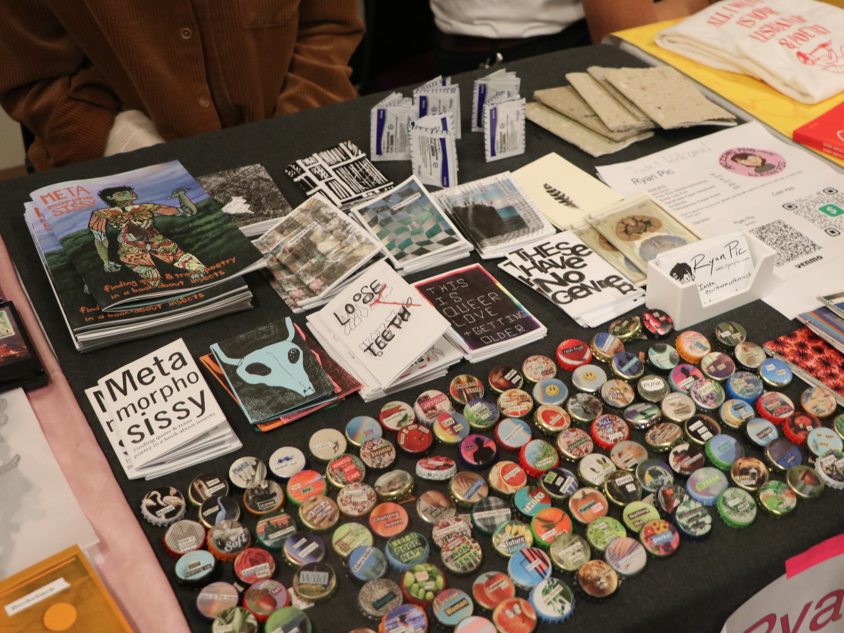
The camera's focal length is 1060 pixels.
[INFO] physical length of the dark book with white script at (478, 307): 100 millimetres.
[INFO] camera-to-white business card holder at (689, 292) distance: 842 millimetres.
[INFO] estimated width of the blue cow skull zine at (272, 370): 84 millimetres.
